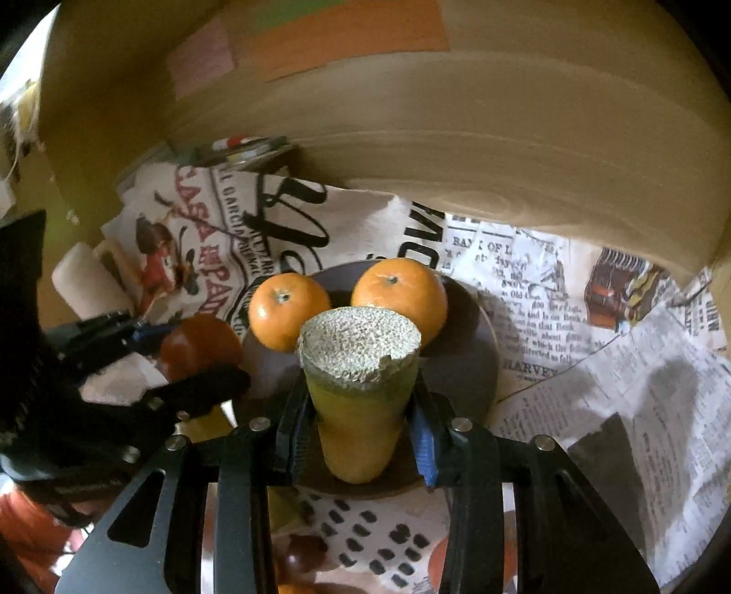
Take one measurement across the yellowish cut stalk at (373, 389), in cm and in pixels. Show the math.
Physical size ≈ 3.5 cm
Edge pixels: (313, 403), (416, 380)
Size in the image = √((416 − 313)² + (403 − 380)²) = 106 px
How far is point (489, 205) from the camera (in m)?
0.243
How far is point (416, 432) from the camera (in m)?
0.087
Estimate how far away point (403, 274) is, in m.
0.180
